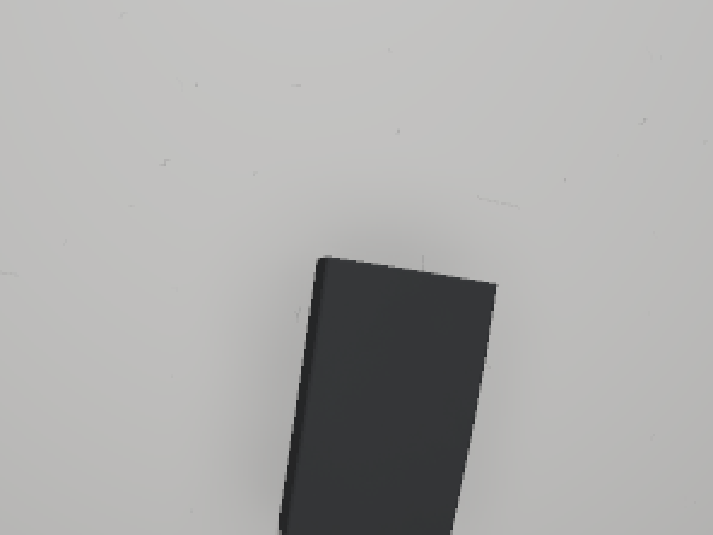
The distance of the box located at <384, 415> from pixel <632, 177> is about 14.1 centimeters.
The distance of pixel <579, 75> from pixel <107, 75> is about 17.7 centimeters.
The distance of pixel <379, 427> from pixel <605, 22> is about 18.4 centimeters.
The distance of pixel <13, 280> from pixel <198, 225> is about 7.1 centimeters.
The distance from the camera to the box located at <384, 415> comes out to 20.6 centimeters.
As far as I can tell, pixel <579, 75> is 25.9 centimeters from the camera.
